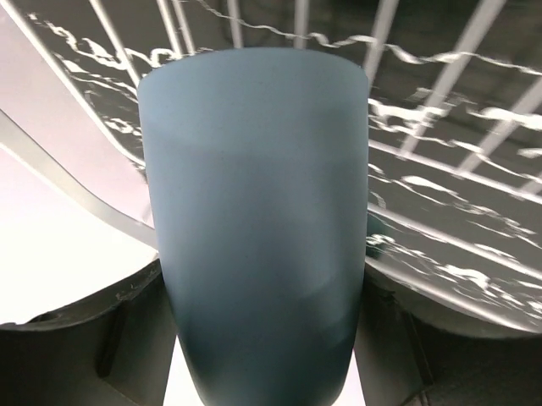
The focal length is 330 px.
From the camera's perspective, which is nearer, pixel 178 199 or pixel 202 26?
pixel 178 199

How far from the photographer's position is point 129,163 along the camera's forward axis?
0.450 meters

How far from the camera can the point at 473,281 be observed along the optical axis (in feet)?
0.986

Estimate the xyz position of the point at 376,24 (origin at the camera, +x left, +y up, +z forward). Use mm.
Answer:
(-45, 78, 140)

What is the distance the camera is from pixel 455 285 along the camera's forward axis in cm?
32.6

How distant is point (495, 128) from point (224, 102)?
14.6 cm

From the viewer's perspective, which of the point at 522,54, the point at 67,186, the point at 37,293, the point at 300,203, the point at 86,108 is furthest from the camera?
the point at 37,293

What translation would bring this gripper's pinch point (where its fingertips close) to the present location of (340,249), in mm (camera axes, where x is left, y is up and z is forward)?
(-21, 7, -58)

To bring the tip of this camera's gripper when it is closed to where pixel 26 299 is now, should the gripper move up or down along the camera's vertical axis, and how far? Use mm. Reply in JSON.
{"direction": "down", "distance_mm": 87}

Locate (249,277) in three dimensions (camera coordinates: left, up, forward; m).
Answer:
(0.006, -0.018, 0.084)

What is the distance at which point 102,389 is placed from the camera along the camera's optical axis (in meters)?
0.067

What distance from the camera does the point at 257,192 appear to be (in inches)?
3.08

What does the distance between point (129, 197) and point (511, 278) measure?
45.8 centimetres

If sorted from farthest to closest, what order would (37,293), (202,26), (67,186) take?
(37,293)
(202,26)
(67,186)

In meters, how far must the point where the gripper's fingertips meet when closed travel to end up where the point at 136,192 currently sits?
0.391

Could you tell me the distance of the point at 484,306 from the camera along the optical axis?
33.7 cm

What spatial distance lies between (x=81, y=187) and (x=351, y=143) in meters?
0.150

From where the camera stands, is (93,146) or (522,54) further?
(93,146)

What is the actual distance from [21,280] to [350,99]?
0.418 metres

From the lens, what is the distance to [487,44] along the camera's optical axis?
0.417 feet

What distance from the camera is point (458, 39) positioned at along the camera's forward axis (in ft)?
0.427

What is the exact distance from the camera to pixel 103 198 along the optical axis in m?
0.429

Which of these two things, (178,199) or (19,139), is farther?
(19,139)

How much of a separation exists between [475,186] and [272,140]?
0.564 ft

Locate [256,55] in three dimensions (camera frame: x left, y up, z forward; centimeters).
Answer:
(0.3, 3.3, 7.1)

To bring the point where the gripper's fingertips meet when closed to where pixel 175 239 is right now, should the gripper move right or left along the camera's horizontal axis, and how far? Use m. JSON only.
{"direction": "left", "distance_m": 0.024}

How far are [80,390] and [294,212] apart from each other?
5.6 centimetres
